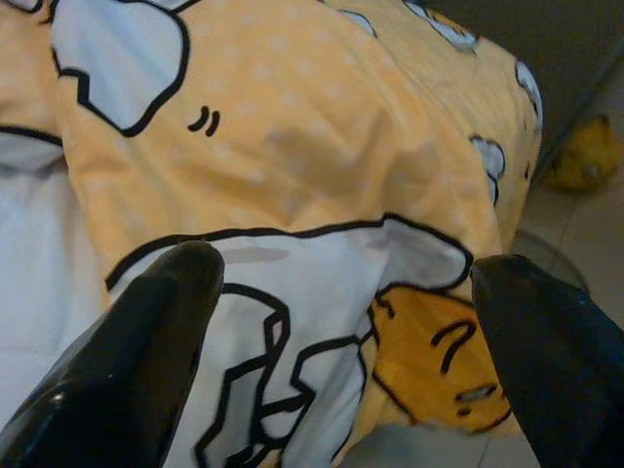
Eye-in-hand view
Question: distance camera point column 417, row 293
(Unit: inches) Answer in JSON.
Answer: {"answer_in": 11.4}

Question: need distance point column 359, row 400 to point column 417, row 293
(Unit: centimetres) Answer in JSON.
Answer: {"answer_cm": 8.5}

